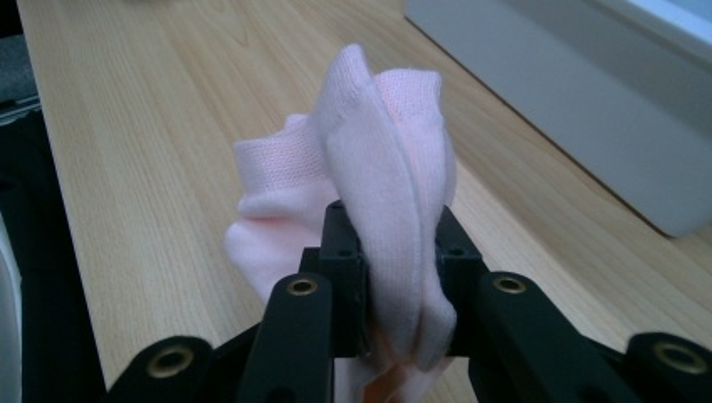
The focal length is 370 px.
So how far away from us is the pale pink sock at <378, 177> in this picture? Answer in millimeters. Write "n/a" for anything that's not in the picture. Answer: 80 mm
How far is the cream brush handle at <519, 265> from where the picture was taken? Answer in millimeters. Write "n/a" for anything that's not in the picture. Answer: n/a
